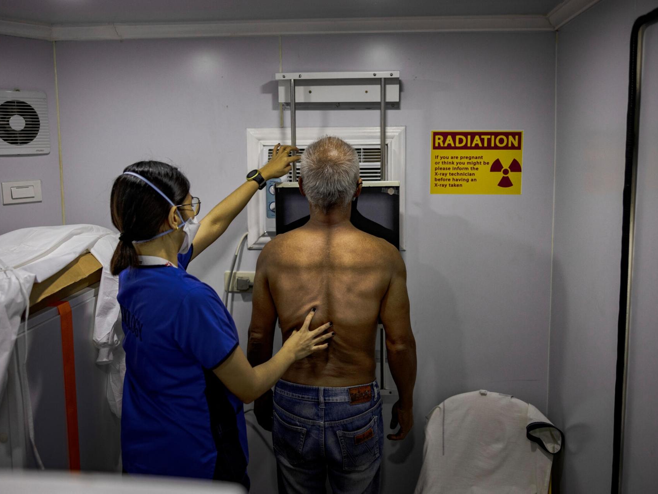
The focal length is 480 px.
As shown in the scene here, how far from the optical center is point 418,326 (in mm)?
2134

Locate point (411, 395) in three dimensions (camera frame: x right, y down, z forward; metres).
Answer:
(0.30, 0.54, 1.77)

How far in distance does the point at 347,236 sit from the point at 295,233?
0.18m

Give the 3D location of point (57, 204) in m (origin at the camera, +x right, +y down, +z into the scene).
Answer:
(-1.21, -0.19, 2.15)

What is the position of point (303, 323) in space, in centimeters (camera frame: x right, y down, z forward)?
(-8, 24, 151)

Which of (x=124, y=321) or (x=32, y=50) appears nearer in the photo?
(x=124, y=321)

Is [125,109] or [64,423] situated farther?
[125,109]

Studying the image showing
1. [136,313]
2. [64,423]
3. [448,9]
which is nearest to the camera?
[136,313]

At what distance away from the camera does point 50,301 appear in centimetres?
150

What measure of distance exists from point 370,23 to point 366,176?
2.03 ft

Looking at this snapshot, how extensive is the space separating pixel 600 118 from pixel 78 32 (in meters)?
2.07

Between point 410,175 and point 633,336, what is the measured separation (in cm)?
101

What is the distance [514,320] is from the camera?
2.12m

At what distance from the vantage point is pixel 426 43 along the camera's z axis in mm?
2005

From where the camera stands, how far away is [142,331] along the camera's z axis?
1207 millimetres

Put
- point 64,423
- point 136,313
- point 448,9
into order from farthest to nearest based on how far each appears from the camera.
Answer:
point 448,9 → point 64,423 → point 136,313

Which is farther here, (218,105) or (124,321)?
(218,105)

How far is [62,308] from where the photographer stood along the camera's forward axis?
4.98 ft

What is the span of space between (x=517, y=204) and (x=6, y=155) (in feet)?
7.07

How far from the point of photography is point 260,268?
1.66 m

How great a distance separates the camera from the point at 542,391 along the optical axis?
2.15 meters

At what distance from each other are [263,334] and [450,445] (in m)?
0.96

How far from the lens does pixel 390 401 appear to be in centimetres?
218
